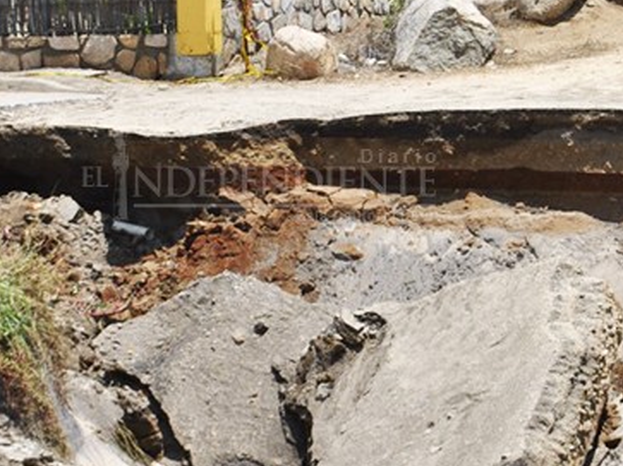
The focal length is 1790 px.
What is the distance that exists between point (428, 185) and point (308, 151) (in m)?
0.65

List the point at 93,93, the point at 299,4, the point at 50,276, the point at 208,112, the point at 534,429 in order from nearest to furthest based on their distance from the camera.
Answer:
the point at 534,429 < the point at 50,276 < the point at 208,112 < the point at 93,93 < the point at 299,4

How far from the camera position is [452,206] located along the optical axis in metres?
9.27

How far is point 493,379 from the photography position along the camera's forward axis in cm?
676

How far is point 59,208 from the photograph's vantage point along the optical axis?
9.22m

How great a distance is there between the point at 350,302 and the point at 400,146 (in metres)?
0.91

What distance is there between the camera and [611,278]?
27.3 feet

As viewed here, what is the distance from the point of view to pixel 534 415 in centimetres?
631

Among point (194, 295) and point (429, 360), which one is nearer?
point (429, 360)

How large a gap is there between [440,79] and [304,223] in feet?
11.5

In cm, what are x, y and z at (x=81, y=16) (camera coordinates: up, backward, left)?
(167, -1367, 177)

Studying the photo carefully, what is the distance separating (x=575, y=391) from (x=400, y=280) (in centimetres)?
256

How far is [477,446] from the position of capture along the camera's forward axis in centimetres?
638

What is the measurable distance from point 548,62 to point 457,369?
678 centimetres

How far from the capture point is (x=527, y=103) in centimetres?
938

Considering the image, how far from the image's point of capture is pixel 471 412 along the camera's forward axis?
21.8ft

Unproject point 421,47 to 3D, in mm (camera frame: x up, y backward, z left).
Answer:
(1389, -13349, -819)

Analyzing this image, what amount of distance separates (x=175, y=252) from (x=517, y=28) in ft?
19.2

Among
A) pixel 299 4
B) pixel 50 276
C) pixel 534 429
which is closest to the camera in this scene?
pixel 534 429

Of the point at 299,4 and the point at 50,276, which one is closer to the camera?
the point at 50,276

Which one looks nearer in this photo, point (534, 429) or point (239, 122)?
point (534, 429)

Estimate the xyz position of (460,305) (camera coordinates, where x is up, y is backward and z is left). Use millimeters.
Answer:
(-300, -7413, -615)

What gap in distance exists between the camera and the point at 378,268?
9.07 meters
